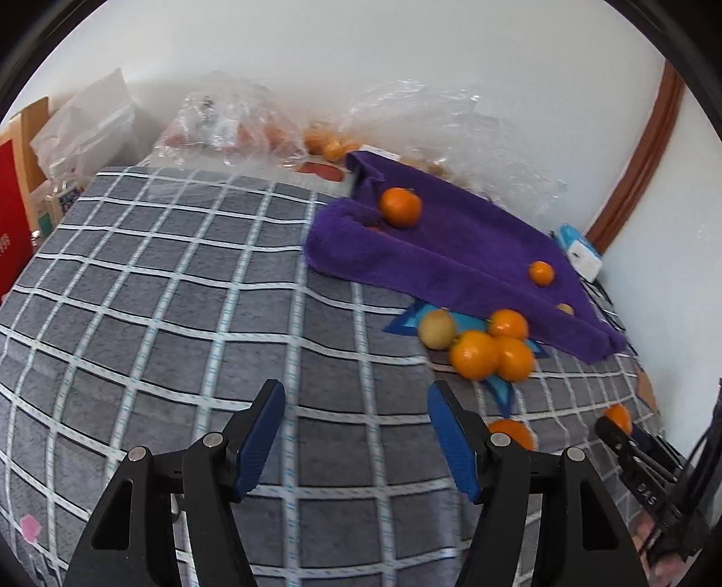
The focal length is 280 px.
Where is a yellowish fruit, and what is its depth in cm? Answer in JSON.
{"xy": [437, 328], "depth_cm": 17.1}
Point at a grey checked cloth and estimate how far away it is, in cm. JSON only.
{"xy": [181, 280], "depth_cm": 15.2}
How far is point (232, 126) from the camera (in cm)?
24.0
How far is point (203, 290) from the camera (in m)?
0.153
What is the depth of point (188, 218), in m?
0.188
